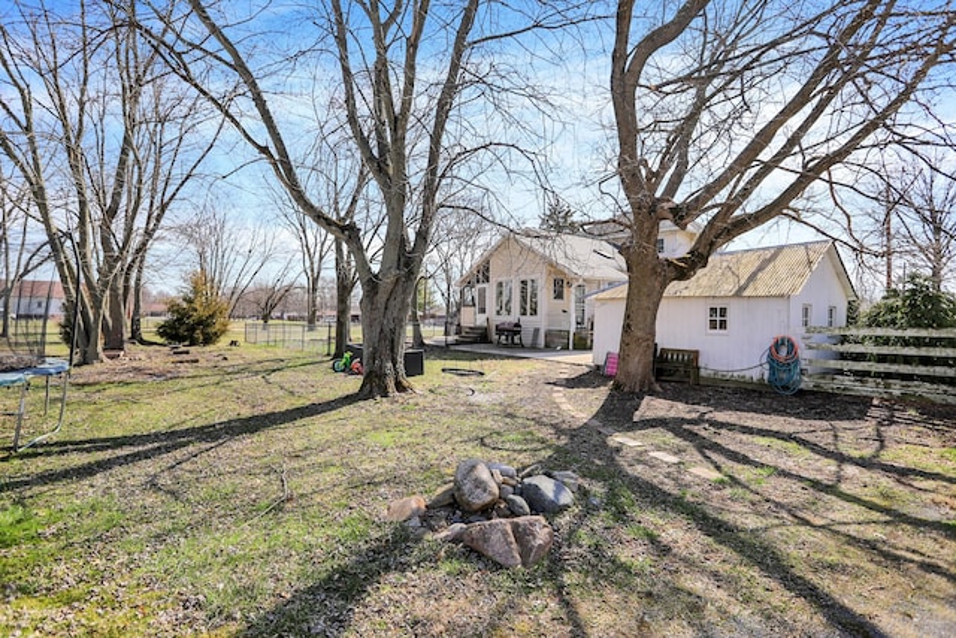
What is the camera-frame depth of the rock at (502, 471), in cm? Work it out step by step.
Opposite edges: (488, 467), (518, 473)
Physical size across the view ≈ 24.9 cm
Apparent size = √((518 - 488)² + (473 - 467)²) = 31 px
Focal length ≈ 480 px
Distance = focal length × physical size / apparent size = 480 × 24.9 / 31 = 385.5 cm
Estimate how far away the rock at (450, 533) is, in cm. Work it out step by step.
Opposite edges: (438, 541), (467, 524)
Physical size across the view ≈ 21.9 cm
Apparent size = √((467 - 438)² + (541 - 524)²) = 34 px
Distance = focal length × physical size / apparent size = 480 × 21.9 / 34 = 309.2 cm
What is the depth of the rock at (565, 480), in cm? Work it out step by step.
Opposite edges: (552, 472), (578, 492)
Physical size across the view ≈ 28.0 cm
Apparent size = √((578 - 552)² + (492 - 472)²) = 33 px
Distance = focal length × physical size / apparent size = 480 × 28.0 / 33 = 407.3 cm
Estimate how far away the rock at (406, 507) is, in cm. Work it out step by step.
Opposite edges: (386, 516), (426, 503)
Physical size across the view ≈ 30.4 cm
Apparent size = √((426 - 386)² + (516 - 503)²) = 42 px
Distance = focal length × physical size / apparent size = 480 × 30.4 / 42 = 347.4 cm
